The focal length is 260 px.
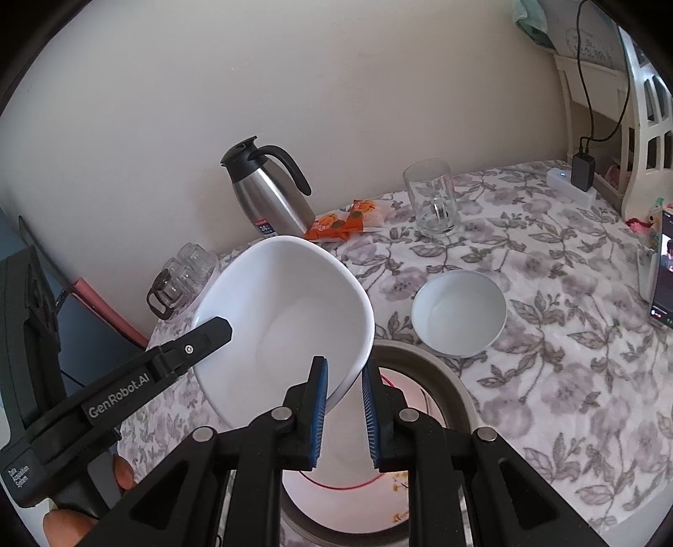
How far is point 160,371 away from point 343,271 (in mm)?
103

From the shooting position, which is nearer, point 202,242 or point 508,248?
point 508,248

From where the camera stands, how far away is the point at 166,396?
47.4 centimetres

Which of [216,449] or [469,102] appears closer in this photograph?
[216,449]

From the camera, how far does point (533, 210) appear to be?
1.167 ft

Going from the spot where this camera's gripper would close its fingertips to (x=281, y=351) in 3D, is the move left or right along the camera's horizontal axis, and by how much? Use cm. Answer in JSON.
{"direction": "left", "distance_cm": 4.4}

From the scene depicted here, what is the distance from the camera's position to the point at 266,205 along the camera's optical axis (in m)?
0.483

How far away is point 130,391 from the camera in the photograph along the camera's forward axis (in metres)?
0.072

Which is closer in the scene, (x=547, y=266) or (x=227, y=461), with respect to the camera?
(x=227, y=461)

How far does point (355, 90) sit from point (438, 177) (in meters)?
0.288

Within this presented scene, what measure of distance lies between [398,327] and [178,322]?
628 mm

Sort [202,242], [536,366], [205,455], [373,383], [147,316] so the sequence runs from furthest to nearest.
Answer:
[147,316] → [202,242] → [536,366] → [373,383] → [205,455]

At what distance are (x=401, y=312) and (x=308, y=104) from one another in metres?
0.474

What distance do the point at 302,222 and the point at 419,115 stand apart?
0.357 metres

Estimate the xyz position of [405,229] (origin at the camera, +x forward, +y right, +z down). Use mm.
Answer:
(455, 118, -123)

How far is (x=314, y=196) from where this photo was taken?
621mm

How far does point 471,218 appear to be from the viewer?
1.346 ft

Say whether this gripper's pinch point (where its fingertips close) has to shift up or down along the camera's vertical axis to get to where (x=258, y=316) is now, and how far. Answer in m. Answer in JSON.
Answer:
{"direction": "up", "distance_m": 0.022}

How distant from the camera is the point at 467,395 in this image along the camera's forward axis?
0.205 meters

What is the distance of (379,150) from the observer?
0.517 metres

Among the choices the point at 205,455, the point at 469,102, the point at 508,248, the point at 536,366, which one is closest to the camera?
the point at 205,455

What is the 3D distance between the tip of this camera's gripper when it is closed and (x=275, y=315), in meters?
0.077

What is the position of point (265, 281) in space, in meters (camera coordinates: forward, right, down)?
(0.170, -0.051, -0.010)

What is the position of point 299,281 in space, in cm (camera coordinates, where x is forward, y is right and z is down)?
(16.4, -2.7, -1.0)

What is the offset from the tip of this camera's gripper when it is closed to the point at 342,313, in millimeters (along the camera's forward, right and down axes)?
(13, 0, -27)

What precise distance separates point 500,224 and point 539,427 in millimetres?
322

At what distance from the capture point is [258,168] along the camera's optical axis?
0.440 meters
